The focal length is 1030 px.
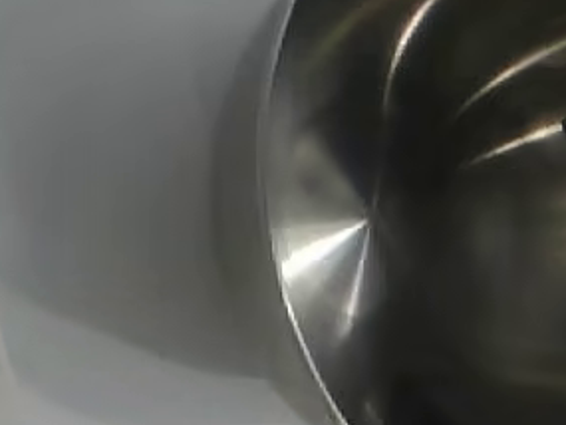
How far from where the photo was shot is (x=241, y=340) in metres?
0.40

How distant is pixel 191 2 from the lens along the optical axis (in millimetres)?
405

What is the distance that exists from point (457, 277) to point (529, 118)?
66 mm

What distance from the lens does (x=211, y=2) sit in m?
0.41

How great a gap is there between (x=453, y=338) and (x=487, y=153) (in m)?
0.07

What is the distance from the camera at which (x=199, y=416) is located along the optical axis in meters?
0.39

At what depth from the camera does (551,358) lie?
1.278 ft

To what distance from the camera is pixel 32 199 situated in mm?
366

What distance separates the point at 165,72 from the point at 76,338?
0.11m

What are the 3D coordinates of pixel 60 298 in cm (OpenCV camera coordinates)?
(-8.1, 3.1, 36.7)

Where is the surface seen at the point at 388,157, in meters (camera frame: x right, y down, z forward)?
(0.040, -0.021, 0.404)

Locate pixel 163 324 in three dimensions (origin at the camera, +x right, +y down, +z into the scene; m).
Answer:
(-0.045, 0.042, 0.385)

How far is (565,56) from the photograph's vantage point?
15.05 inches

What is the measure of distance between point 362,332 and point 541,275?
0.229 ft

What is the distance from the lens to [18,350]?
35.8 cm

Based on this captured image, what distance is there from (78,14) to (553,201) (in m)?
0.19

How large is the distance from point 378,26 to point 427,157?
5.9cm

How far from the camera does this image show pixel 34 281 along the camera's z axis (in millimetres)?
363
